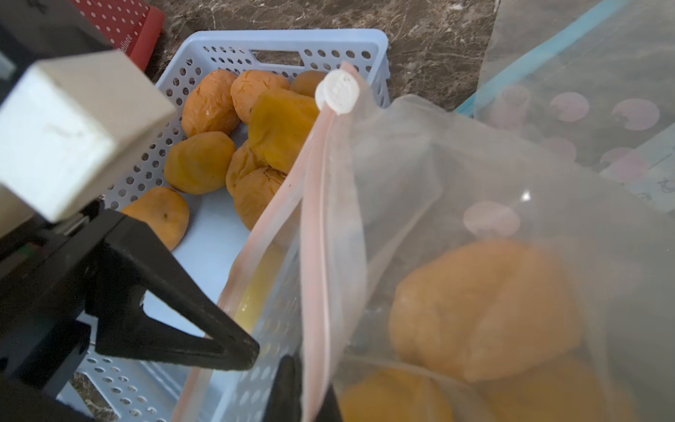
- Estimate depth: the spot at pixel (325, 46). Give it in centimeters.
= 27.7
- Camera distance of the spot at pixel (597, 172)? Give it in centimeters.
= 24.2
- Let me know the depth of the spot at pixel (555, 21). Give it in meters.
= 0.301
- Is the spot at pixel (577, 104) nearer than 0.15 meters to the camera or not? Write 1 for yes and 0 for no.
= 0
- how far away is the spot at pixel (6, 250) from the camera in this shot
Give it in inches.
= 3.8
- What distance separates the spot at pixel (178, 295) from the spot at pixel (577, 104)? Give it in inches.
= 12.0
